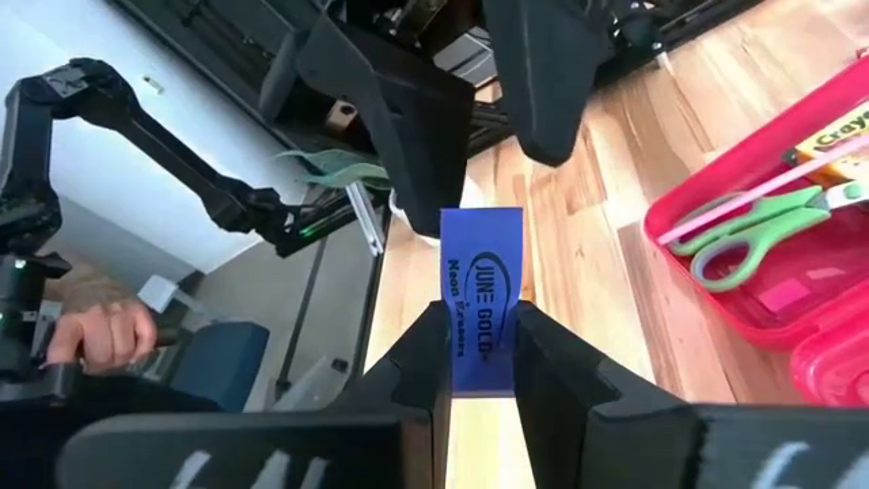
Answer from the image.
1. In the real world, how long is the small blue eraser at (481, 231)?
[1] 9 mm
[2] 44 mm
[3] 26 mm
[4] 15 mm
[2] 44 mm
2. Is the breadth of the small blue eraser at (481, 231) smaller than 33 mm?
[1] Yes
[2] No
[1] Yes
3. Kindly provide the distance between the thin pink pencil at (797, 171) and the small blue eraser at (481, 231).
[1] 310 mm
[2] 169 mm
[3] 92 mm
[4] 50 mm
[1] 310 mm
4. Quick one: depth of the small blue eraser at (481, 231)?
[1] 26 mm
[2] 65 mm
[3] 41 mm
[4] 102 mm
[4] 102 mm
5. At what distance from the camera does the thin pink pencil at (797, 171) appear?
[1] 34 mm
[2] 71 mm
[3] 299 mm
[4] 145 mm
[3] 299 mm
